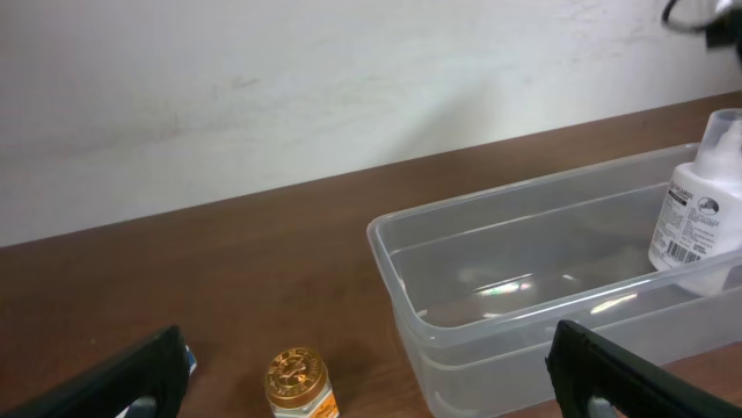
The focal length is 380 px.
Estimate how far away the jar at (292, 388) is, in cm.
22.8
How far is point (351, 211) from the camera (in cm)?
51.8
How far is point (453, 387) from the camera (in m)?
0.219
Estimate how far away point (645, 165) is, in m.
0.328
